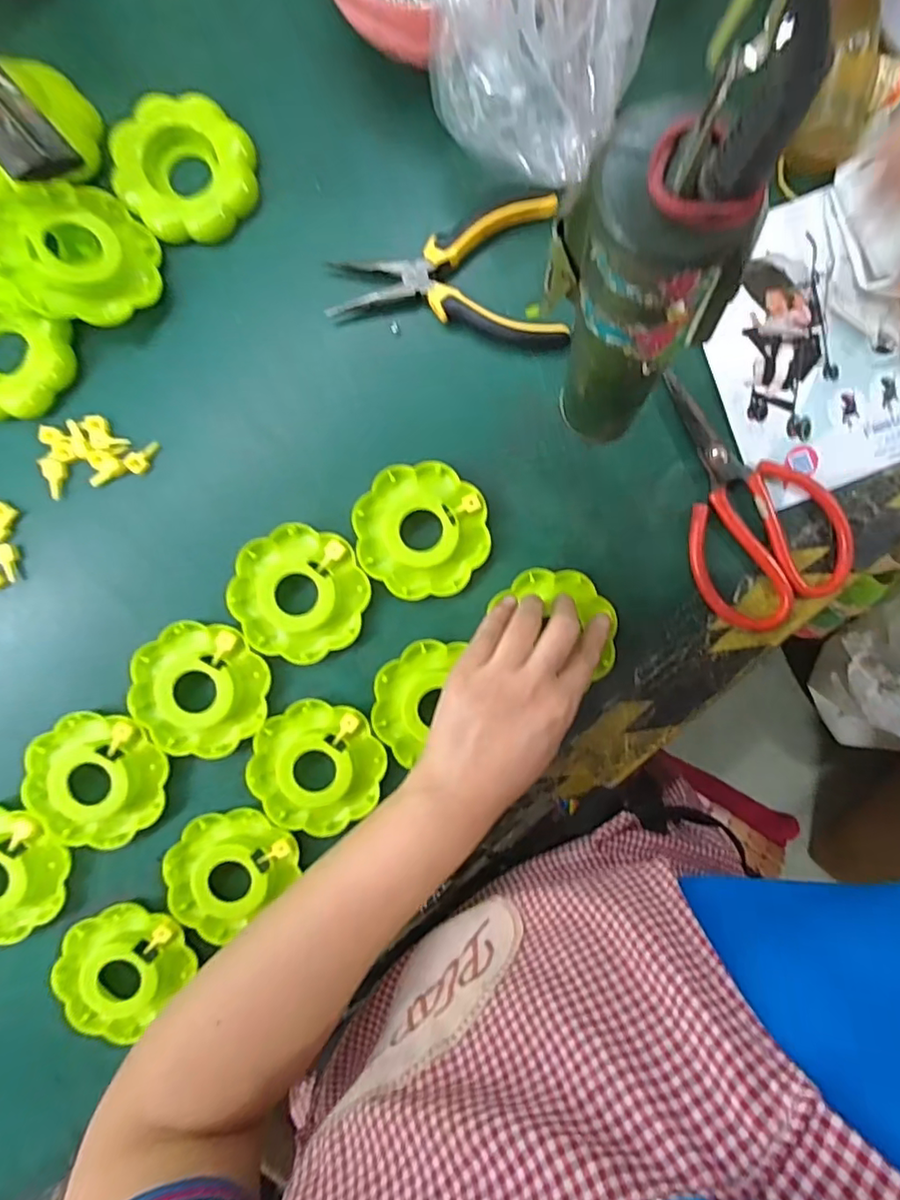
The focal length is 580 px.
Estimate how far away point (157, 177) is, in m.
0.35
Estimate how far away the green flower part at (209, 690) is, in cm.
37.0
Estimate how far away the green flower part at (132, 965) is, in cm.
36.7
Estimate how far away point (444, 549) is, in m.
0.37
